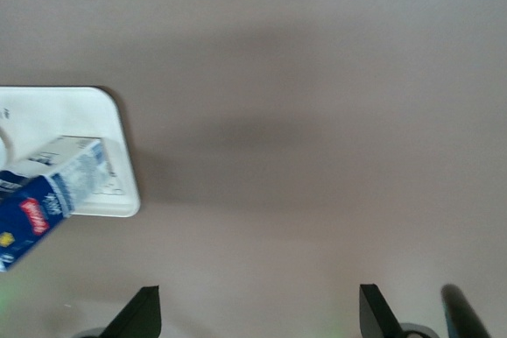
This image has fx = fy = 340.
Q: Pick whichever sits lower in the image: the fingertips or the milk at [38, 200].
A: The fingertips
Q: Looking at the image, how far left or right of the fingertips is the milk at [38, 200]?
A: Left: 0.282 m
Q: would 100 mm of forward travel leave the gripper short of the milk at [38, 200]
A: Yes
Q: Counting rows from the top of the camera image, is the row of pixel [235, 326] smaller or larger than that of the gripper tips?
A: Larger
